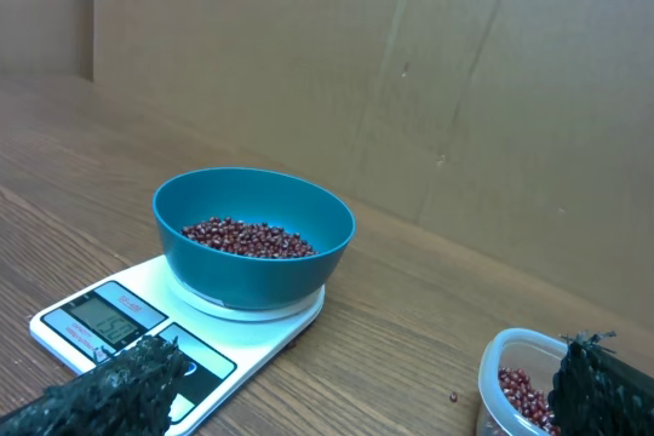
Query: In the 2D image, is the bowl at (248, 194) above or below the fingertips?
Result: The bowl at (248, 194) appears above the fingertips in the 2D image.
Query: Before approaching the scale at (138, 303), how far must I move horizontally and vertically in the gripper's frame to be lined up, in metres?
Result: Move 0.191 metres left and 0.124 metres down.
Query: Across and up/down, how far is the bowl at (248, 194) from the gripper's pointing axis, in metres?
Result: The gripper should go 0.132 metres left and 0.078 metres down.
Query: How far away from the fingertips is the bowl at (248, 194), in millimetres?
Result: I'd put it at 346 millimetres.
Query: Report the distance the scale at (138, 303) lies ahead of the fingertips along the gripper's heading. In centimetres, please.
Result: Around 18.4 centimetres to go.
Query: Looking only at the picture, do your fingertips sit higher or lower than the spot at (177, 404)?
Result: In the picture, the fingertips appear higher than the spot at (177, 404).
